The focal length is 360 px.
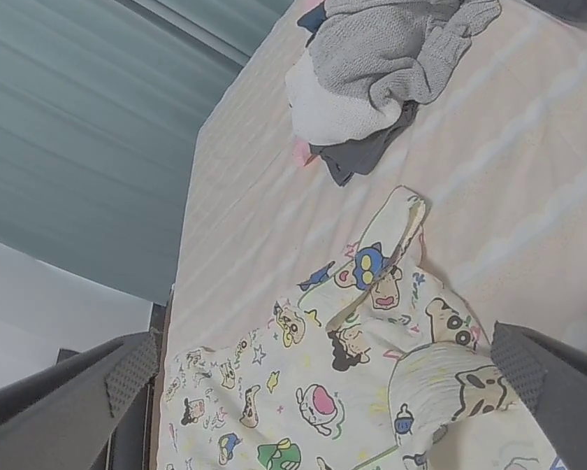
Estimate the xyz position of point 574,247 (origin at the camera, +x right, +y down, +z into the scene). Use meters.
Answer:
(0.169, 0.015, 0.186)

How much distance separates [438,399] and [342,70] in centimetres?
28.9

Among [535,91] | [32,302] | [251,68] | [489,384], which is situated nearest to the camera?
[489,384]

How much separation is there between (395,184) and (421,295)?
0.127m

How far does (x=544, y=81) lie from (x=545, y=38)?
1.87 inches

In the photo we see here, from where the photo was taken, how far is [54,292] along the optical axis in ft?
6.181

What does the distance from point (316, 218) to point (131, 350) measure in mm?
357

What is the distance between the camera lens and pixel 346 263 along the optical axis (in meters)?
0.336

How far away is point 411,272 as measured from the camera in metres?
0.265

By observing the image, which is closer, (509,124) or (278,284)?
(509,124)

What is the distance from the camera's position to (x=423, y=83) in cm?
32.6

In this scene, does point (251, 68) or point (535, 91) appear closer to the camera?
point (535, 91)

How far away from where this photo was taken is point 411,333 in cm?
25.4

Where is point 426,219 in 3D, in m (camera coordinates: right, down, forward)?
(0.112, -0.011, 0.296)

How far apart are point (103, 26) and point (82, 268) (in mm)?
1410

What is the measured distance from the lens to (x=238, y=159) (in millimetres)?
779

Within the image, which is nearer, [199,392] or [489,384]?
[489,384]

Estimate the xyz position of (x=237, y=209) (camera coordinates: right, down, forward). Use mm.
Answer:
(-104, -46, 672)

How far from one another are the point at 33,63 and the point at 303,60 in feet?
4.780

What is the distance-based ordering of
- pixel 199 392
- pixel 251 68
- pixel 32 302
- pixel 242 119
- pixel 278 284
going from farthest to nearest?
pixel 32 302, pixel 251 68, pixel 242 119, pixel 199 392, pixel 278 284

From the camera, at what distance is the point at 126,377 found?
8.6cm

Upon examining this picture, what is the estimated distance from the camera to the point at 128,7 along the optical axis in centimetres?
111.2

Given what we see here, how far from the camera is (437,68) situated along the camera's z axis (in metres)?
0.316
